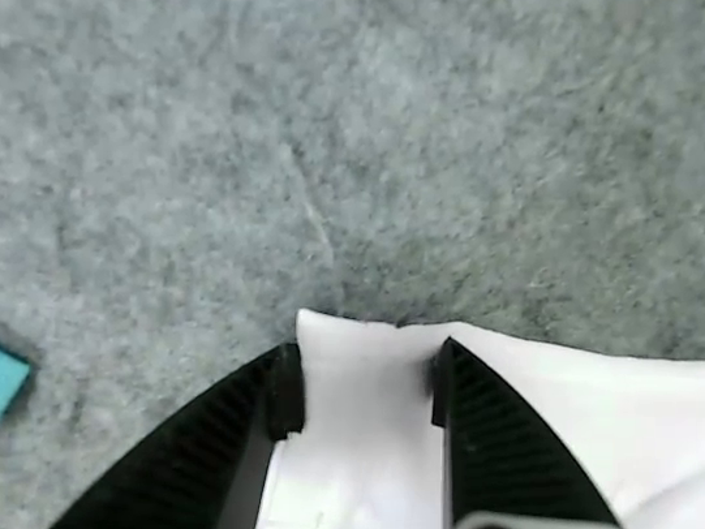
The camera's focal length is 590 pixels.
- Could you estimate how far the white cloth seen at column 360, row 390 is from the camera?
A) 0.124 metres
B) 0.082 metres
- A)
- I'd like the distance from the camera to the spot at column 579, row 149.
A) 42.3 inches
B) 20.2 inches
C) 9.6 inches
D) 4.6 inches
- D)
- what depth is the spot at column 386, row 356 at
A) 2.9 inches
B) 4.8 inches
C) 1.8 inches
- B)
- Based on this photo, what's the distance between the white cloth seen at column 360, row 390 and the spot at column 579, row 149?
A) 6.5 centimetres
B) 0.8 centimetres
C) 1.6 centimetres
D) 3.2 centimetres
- A)
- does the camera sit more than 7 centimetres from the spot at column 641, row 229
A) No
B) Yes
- B)
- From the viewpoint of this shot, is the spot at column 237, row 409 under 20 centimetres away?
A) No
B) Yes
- B)
